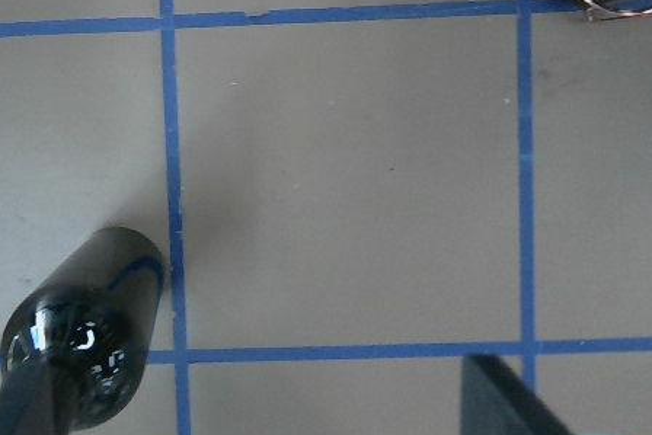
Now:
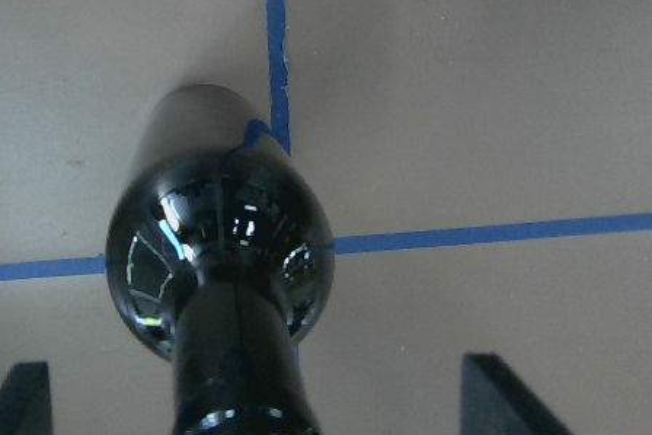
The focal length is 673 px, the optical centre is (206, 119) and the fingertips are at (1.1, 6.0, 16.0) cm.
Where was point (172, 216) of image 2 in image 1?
[40, 323]
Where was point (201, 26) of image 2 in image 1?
[120, 185]
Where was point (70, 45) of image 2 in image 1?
[26, 195]
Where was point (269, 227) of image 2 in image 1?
[99, 337]
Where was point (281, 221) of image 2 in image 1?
[108, 334]
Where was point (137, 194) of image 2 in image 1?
[25, 306]
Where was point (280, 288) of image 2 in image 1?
[89, 376]
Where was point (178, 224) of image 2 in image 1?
[41, 329]
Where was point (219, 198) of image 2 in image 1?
[71, 316]
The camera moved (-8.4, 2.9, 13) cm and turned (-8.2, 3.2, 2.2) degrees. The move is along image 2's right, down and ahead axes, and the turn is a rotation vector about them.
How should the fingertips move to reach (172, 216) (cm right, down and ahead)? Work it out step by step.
In image 1: (40, 323)
Lens distortion: small
With the camera's turn undone = (40, 323) rotated by (8.2, -3.2, -2.2) degrees = (12, 230)
Disparity in x = 12 - 172 = -160 px
Pixels from centre = 12 - 206 = -194 px
Depth = (focal length · move right - pixels from centre · move ahead) / disparity = (673 · (-8.4) - (-194) · 13) / (-160) = (-5653.2 - (-2522)) / (-160) = -3131.2 / (-160) = 19.6 cm
Right of the camera = (x - centre x) · depth / focal length = (172 - 206) · 19.6 / 673 = -1.0 cm
Down from the camera = (y - centre y) · depth / focal length = (216 - 119) · 19.6 / 673 = 2.8 cm
Offset = (right, down, depth) - fingertips = (-1.0, 2.8, 19.6) - (1.1, 6.0, 16.0) = (-2.1, -3.2, 3.6) cm
Between the fingers? no
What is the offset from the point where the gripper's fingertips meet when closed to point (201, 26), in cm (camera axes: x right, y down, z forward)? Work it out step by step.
In image 1: (120, 185)
Lens distortion: small
With the camera's turn undone = (120, 185) rotated by (8.2, -3.2, -2.2) degrees = (83, 93)
Disparity in x = 83 - 201 = -118 px
Pixels from centre = 83 - 206 = -123 px
Depth = (focal length · move right - pixels from centre · move ahead) / disparity = (673 · (-8.4) - (-123) · 13) / (-118) = (-5653.2 - (-1599)) / (-118) = -4054.2 / (-118) = 34.4 cm
Right of the camera = (x - centre x) · depth / focal length = (201 - 206) · 34.4 / 673 = -0.3 cm
Down from the camera = (y - centre y) · depth / focal length = (26 - 119) · 34.4 / 673 = -4.8 cm
Offset = (right, down, depth) - fingertips = (-0.3, -4.8, 34.4) - (1.1, 6.0, 16.0) = (-1.4, -10.8, 18.4) cm
Between the fingers? no
